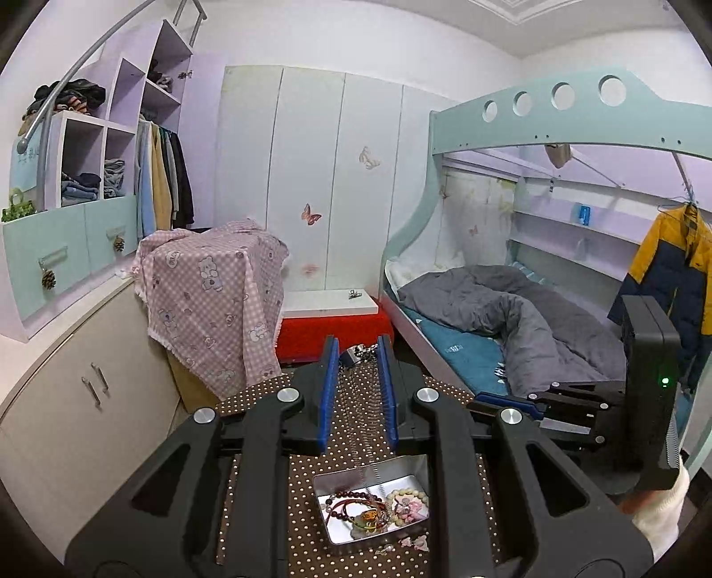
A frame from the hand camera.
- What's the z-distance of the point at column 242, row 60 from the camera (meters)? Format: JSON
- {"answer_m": 1.19}
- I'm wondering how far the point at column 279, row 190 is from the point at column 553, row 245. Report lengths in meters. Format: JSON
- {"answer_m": 1.88}
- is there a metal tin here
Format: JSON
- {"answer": true}
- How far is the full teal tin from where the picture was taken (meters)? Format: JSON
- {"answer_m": null}
